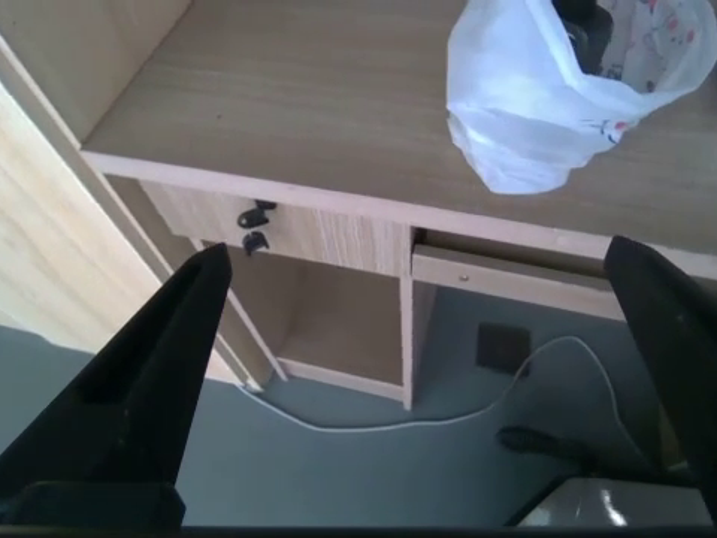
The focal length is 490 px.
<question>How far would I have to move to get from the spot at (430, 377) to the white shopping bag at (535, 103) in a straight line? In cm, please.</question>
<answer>~81.8 cm</answer>
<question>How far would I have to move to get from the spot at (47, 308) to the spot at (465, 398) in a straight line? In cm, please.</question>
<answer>~84.7 cm</answer>
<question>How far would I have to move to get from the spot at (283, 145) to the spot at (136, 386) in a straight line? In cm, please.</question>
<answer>~39.8 cm</answer>
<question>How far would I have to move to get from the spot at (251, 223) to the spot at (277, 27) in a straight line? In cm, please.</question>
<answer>~24.7 cm</answer>
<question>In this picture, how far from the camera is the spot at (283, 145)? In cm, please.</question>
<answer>~45.8 cm</answer>
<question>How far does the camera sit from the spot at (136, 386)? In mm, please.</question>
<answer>~85 mm</answer>
